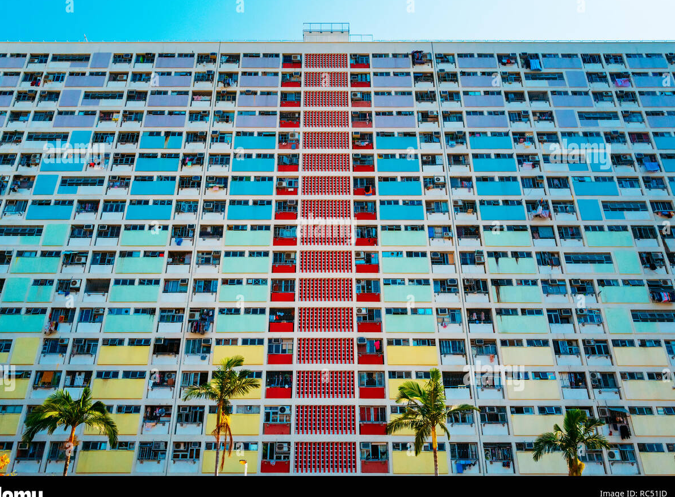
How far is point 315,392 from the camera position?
3937cm

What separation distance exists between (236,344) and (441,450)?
1923cm

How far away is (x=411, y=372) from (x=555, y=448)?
12155mm

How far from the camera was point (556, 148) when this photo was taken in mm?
49698

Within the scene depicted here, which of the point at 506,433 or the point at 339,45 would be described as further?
the point at 339,45

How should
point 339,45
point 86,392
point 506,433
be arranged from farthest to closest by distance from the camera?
point 339,45, point 506,433, point 86,392

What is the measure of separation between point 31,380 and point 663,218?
60.8 m

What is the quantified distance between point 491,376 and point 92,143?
4570 centimetres

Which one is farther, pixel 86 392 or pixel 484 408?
pixel 484 408

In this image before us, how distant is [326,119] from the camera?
50962 millimetres

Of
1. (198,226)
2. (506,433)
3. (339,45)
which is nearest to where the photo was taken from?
(506,433)

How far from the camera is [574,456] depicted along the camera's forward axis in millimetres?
30916

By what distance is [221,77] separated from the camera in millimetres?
52769

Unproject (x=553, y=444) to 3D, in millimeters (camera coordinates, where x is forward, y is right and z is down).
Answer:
(32292, 14866, 13476)

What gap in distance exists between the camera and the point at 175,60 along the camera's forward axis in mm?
52947

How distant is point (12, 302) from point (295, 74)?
36872 mm

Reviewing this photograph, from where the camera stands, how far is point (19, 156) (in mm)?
48015

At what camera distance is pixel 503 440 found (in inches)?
1499

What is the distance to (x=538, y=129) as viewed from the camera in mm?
50279

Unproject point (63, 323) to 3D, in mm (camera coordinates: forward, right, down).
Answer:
(41099, -24569, 6745)

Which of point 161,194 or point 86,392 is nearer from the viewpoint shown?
point 86,392

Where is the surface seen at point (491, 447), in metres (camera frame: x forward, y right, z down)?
(38.20, 12.59, 16.23)

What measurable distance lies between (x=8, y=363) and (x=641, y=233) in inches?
2363
